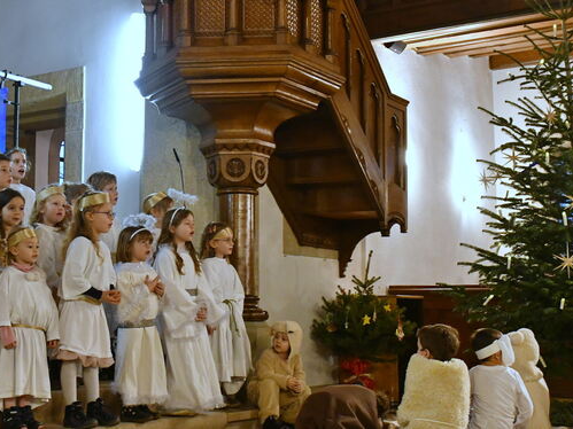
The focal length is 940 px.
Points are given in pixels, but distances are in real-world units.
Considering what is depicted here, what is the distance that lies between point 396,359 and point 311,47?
3.39 m

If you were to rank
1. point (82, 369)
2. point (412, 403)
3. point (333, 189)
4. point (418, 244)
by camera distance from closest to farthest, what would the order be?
point (412, 403), point (82, 369), point (333, 189), point (418, 244)

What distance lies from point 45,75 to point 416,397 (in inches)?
260

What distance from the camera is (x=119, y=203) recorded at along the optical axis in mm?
9494

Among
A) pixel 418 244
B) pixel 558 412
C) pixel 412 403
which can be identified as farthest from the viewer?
pixel 418 244

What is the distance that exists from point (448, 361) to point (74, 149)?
19.4 ft

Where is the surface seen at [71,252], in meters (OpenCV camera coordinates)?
(-1.38, 0.25, 6.00)

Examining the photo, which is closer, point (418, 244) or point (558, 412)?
point (558, 412)

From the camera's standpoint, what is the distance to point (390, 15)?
10682 mm

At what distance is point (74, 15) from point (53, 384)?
16.7ft

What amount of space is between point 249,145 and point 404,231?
2426 mm

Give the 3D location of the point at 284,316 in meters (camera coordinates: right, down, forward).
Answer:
(-0.02, 1.01, 9.40)

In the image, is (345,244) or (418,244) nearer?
(345,244)

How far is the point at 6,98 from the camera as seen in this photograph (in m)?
10.5

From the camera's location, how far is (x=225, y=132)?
26.7 feet

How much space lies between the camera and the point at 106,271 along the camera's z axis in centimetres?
612

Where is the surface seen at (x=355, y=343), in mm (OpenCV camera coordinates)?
(679, 1275, 9348)

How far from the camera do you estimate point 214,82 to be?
780cm

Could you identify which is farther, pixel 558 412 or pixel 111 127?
pixel 111 127

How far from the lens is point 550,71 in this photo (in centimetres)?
780

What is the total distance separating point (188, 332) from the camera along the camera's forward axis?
6863mm

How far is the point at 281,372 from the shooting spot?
24.8 ft

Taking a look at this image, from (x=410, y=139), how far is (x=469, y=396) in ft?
24.8
